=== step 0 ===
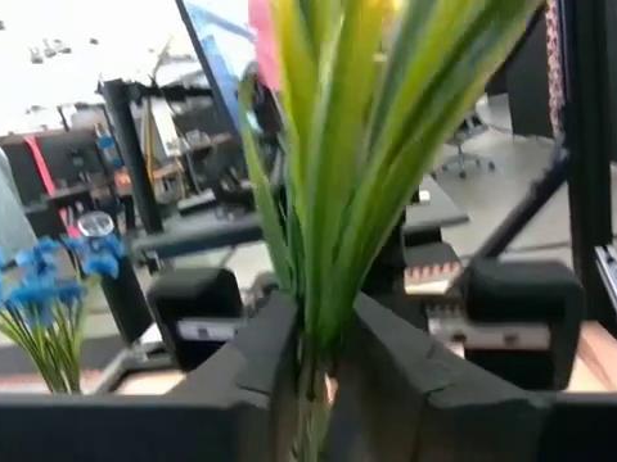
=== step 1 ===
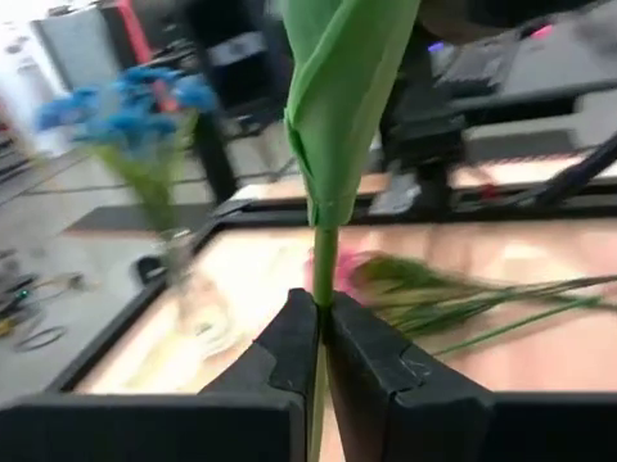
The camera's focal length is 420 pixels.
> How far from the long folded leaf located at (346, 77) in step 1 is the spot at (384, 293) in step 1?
0.398 m
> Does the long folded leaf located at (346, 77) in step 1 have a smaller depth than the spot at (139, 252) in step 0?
yes
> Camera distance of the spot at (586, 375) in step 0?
0.494 m
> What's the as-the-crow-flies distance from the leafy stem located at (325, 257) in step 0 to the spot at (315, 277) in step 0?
0.006 m
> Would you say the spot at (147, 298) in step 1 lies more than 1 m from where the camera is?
no
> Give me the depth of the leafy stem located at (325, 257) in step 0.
0.091 m
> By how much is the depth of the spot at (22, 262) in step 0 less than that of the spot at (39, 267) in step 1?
2.438 m
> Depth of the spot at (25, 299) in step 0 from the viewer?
0.360 m
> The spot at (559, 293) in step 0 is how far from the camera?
0.159 m
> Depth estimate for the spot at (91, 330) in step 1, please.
2.030 m
